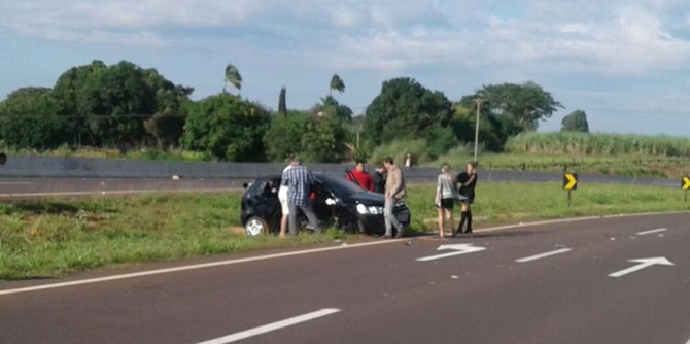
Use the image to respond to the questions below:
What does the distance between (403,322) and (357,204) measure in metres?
11.3

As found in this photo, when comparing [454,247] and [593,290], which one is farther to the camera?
[454,247]

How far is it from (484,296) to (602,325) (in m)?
2.25

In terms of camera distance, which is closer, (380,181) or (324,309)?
(324,309)

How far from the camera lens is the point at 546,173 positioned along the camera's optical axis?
235ft

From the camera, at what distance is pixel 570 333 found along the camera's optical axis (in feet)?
35.7

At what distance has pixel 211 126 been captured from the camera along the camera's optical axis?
7156cm

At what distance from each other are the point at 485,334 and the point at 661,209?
123 feet

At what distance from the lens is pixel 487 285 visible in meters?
14.6

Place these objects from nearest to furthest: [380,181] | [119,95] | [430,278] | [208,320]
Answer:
[208,320], [430,278], [380,181], [119,95]

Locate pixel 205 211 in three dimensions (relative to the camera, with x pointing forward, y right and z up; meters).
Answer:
(30.28, -3.94, -1.12)

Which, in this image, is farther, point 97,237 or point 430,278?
point 97,237

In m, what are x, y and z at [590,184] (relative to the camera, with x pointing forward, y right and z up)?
(68.25, 15.61, -0.82)

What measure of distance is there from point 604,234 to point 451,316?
16187 mm

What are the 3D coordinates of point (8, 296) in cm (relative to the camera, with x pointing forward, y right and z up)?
(1170, -366, -135)

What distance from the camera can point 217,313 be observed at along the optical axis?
11.2 meters

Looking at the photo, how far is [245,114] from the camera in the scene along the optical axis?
242ft

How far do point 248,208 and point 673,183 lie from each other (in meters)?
58.1

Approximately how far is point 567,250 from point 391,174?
13.1 ft

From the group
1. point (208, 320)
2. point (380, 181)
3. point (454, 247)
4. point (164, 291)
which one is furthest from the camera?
point (380, 181)

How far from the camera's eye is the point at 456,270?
16.3 meters

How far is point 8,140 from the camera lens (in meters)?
69.9

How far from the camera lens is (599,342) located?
10.4 m
